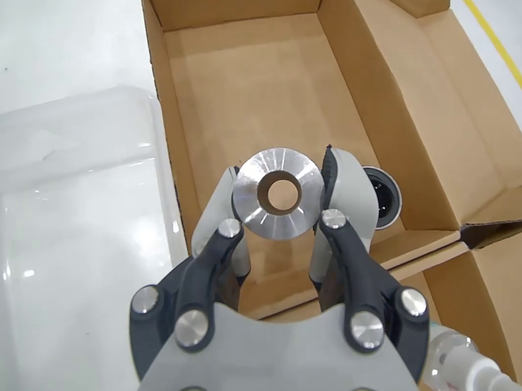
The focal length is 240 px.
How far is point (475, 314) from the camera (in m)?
0.19
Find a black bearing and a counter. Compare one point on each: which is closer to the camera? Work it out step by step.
Black bearing: pixel (389, 202), depth ≈ 18.8 cm
Counter: pixel (58, 16), depth ≈ 27.2 cm
Compare the depths: 18.8 < 27.2
Answer: black bearing
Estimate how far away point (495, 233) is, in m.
0.18
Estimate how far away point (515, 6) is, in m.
1.63
